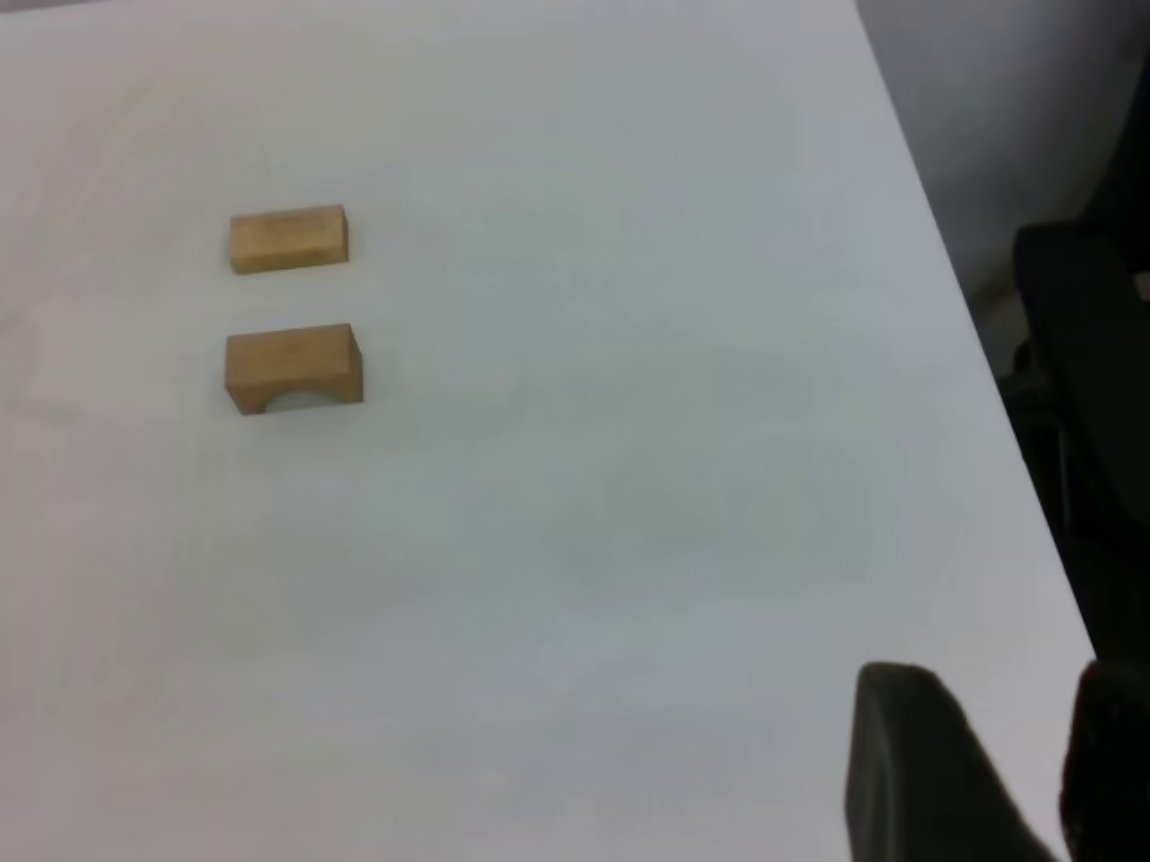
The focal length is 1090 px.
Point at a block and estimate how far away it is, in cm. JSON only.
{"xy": [317, 358], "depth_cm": 52.9}
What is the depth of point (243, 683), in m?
0.482
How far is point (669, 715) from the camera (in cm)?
47.0
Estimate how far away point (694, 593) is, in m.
0.496
